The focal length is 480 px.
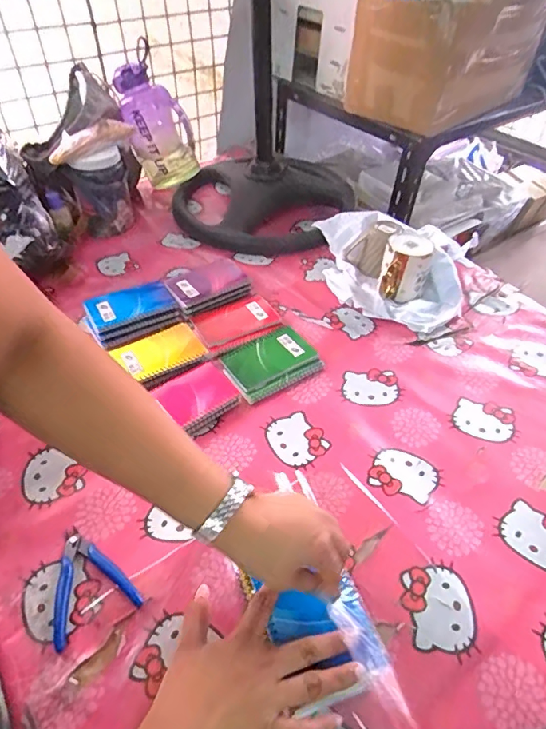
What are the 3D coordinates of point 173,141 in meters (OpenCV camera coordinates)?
(-0.223, -0.501, 1.070)

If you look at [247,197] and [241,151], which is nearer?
[247,197]

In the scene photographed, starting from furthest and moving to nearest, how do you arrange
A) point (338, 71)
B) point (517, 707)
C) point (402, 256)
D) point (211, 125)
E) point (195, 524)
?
point (211, 125) > point (338, 71) > point (402, 256) > point (517, 707) > point (195, 524)

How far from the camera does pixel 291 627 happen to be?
1.377 feet

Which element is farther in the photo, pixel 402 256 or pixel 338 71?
pixel 338 71

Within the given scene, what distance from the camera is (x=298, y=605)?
16.64 inches

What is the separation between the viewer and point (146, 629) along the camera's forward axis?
18.33 inches

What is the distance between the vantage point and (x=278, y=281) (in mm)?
874

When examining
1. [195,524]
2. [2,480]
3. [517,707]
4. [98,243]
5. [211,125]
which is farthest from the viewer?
[211,125]

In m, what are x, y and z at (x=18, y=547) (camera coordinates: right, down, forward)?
(-0.277, 0.199, 0.519)

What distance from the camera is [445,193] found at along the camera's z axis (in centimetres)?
121.7

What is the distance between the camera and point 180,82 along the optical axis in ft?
3.604

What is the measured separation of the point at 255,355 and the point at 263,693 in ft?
1.477

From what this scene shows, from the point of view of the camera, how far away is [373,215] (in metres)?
0.936

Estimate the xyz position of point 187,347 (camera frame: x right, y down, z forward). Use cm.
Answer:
(-13.3, -2.7, 73.7)

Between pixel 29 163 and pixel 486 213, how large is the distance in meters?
1.048

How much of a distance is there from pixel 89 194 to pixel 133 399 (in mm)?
714

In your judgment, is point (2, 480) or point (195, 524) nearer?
point (195, 524)

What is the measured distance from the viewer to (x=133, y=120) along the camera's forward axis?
3.277 feet

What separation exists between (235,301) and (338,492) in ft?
1.235

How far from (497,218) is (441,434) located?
0.826 metres

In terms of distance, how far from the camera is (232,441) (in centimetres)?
62.2

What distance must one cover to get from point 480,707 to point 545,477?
10.78 inches
